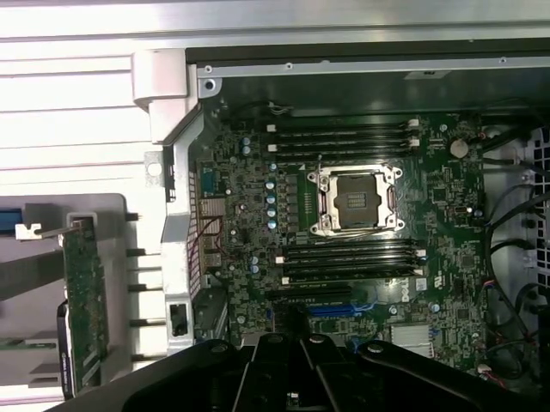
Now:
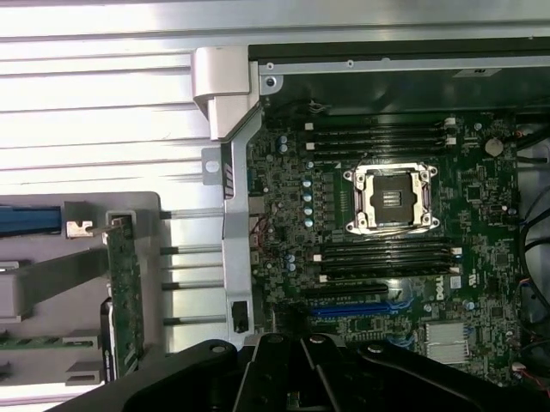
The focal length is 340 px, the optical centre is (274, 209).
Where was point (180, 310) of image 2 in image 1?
[147, 311]
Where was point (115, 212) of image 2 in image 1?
[77, 214]
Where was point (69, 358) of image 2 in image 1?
[32, 360]
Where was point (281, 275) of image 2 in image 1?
[245, 276]
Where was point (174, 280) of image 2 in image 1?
[140, 281]
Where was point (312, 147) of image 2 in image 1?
[274, 149]
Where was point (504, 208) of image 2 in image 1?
[469, 209]
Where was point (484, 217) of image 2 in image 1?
[449, 219]
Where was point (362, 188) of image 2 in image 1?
[326, 190]
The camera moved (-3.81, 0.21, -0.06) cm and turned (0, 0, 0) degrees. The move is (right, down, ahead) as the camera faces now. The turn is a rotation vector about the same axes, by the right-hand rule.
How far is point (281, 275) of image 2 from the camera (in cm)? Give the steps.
Match in image 1: (245, 276)
Lens distortion: small
Corrected for the turn = (245, 276) rotated by (0, 0, 0) degrees = (245, 276)
Shift in x = 245 - 281 = -36 px
Pixels from centre = 245 - 274 = -29 px
Depth = (focal length * move right - pixels from centre * move ahead) / shift = (340 * (-3.81) - (-29) * (-0.06)) / (-36) = (-1295.4 - 1.74) / (-36) = -1297.14 / (-36) = 36.0 cm
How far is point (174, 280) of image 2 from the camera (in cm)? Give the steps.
Match in image 1: (140, 281)
Lens distortion: small
Corrected for the turn = (140, 281) rotated by (0, 0, 0) degrees = (140, 281)
Shift in x = 140 - 174 = -34 px
Pixels from centre = 140 - 274 = -134 px
Depth = (focal length * move right - pixels from centre * move ahead) / shift = (340 * (-3.81) - (-134) * (-0.06)) / (-34) = (-1295.4 - 8.04) / (-34) = -1303.44 / (-34) = 38.3 cm
